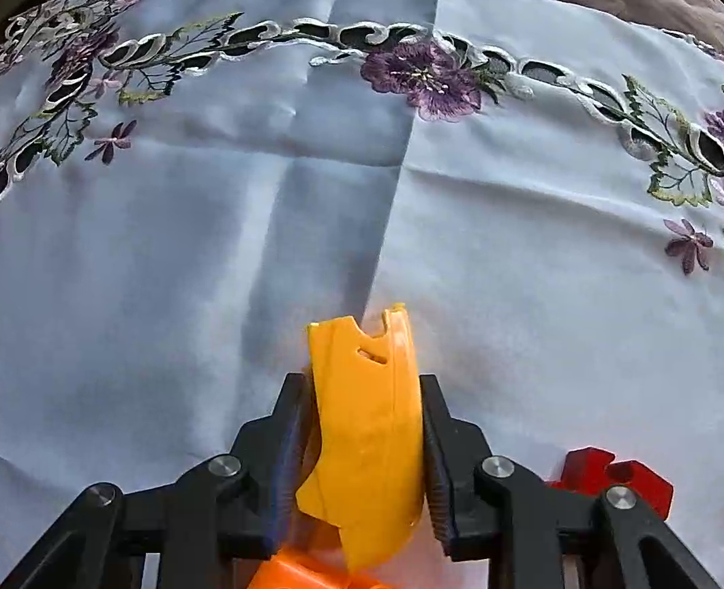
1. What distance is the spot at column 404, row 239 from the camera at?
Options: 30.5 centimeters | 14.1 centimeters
14.1 centimeters
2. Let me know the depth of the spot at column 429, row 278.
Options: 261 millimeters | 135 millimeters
135 millimeters
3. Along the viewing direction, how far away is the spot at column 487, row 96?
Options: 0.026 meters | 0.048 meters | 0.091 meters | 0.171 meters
0.171 meters
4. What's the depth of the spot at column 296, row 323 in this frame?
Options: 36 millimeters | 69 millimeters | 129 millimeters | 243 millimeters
129 millimeters
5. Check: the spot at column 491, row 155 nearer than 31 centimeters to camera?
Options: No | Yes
Yes
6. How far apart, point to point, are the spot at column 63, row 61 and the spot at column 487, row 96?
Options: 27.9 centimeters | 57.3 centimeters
27.9 centimeters
